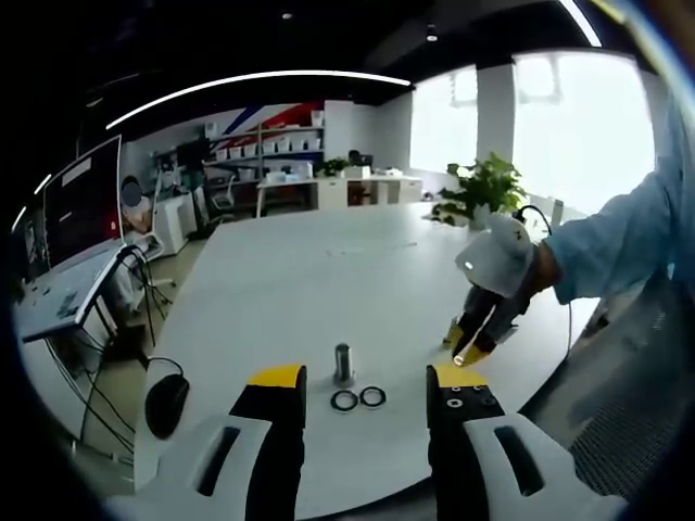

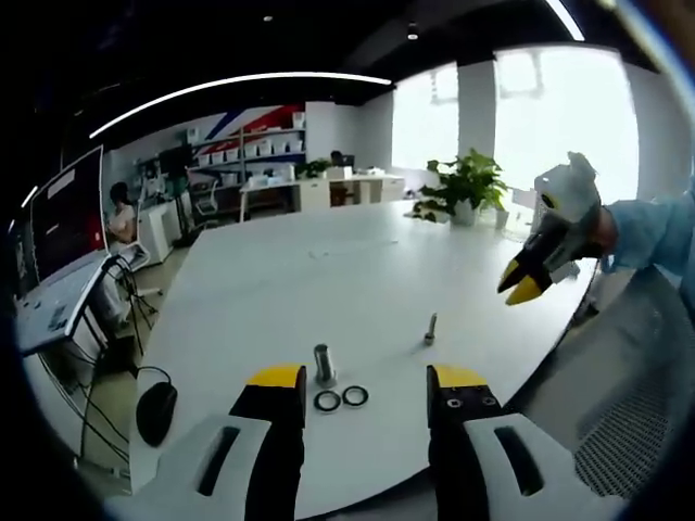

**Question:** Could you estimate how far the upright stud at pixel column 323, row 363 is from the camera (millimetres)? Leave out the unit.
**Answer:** 267

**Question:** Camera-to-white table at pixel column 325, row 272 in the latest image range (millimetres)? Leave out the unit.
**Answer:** 585

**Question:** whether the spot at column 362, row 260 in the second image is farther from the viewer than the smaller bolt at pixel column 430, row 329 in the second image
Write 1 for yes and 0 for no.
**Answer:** 1

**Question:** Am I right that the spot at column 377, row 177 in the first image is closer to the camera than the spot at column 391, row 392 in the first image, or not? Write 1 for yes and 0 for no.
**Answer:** 0

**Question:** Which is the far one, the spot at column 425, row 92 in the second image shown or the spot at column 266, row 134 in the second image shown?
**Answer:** spot at column 266, row 134 in the second image shown

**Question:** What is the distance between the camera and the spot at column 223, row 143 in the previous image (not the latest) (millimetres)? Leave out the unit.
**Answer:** 4187

